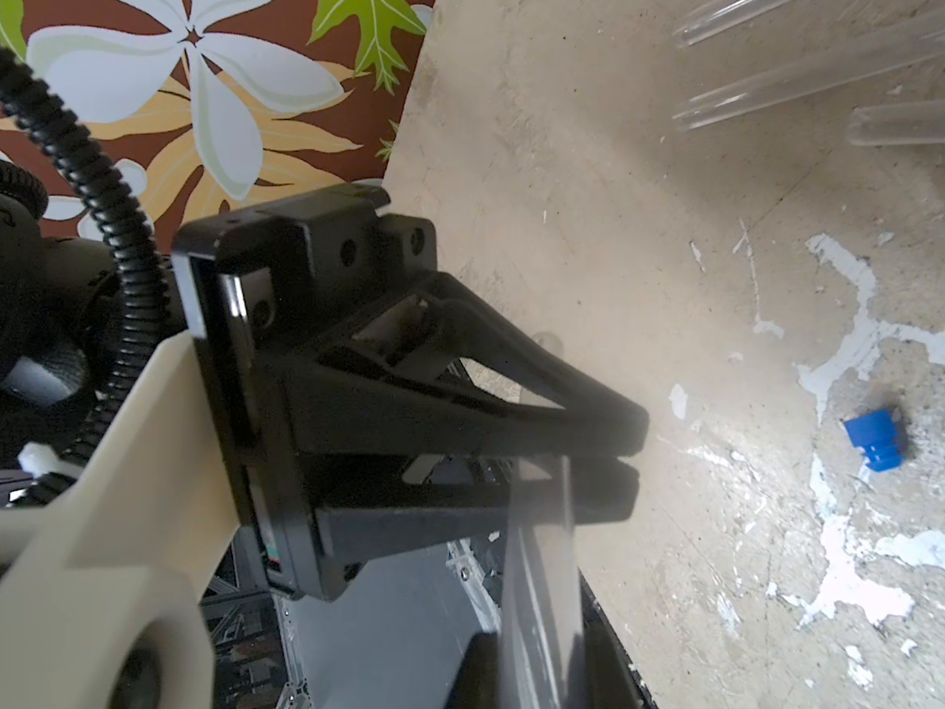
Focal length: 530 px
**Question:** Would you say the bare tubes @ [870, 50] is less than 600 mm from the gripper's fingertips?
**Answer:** yes

